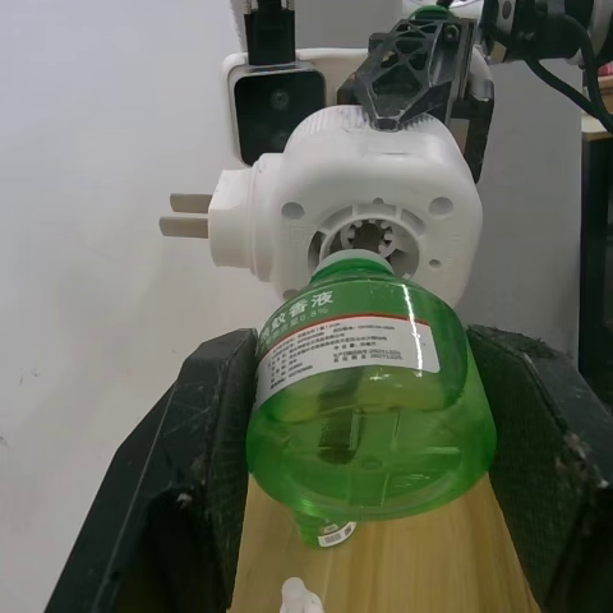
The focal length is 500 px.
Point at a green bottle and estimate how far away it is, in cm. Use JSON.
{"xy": [373, 424], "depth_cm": 7.5}
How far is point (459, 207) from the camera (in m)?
0.12
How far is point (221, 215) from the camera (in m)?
0.13
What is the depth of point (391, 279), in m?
0.09
